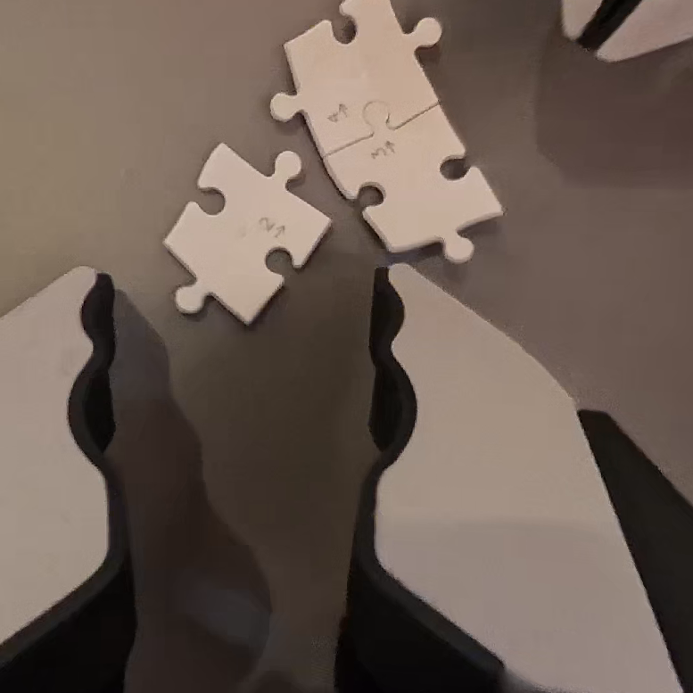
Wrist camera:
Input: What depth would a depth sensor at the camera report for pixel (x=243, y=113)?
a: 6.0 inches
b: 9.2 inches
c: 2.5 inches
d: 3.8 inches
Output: a
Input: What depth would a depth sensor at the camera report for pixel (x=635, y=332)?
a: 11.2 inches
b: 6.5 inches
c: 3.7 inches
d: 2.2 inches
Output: b
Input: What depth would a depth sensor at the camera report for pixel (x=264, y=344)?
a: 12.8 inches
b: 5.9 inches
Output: b
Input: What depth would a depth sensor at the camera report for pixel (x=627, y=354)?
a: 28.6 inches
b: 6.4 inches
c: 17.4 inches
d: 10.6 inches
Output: b
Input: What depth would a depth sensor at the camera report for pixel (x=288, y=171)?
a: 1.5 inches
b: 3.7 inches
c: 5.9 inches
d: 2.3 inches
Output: c
